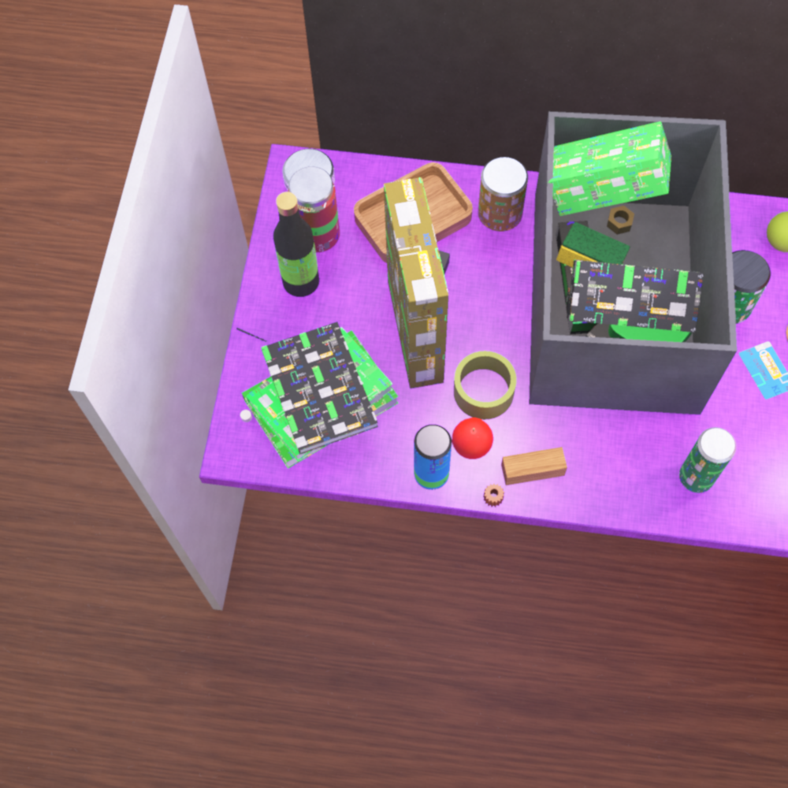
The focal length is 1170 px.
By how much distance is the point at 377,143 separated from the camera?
2.53m

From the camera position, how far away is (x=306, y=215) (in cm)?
179.1

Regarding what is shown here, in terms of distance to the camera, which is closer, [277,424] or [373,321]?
[277,424]

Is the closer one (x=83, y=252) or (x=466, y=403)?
(x=466, y=403)

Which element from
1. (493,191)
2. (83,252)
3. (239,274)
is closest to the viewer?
(493,191)

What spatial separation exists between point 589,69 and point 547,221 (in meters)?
0.69

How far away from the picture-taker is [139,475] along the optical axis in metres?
1.76

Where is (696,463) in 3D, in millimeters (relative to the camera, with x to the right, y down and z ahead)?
(424, 98, 1638)

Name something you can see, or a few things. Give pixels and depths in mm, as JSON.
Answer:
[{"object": "sponge", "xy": [591, 247], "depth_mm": 1791}, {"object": "nut", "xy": [620, 213], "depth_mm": 1903}]

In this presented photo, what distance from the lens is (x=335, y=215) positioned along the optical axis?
1.83 meters

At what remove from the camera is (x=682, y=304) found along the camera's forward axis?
167.6 cm

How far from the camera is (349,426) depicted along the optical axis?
1.70 meters

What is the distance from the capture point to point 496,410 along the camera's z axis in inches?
68.87

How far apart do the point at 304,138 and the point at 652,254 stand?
4.539ft

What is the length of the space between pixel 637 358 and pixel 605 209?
0.40 metres

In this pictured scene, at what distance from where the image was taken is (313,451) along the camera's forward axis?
175.2cm

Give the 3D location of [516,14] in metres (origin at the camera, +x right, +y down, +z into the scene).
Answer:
(0.222, -0.688, 2.114)

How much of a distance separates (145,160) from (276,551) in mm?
1179
